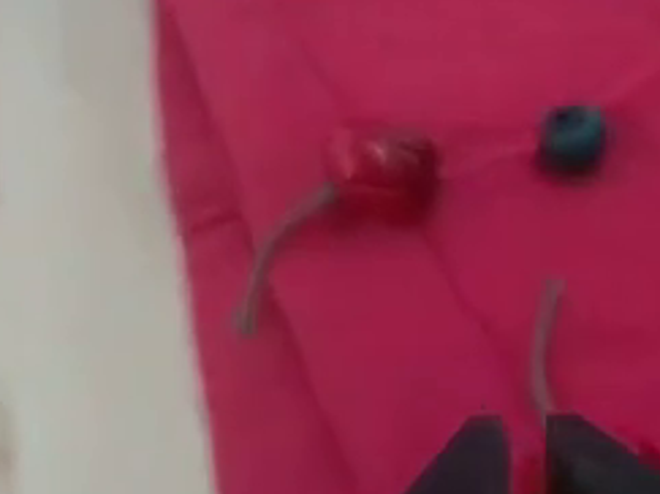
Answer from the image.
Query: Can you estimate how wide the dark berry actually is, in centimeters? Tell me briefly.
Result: About 1.4 centimetres.
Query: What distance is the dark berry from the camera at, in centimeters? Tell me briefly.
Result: Close to 17.8 centimetres.
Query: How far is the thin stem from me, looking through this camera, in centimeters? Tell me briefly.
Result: The thin stem sits about 15.9 centimetres away.
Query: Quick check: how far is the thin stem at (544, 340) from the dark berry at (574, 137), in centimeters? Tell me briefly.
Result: My estimate is 4.5 centimetres.
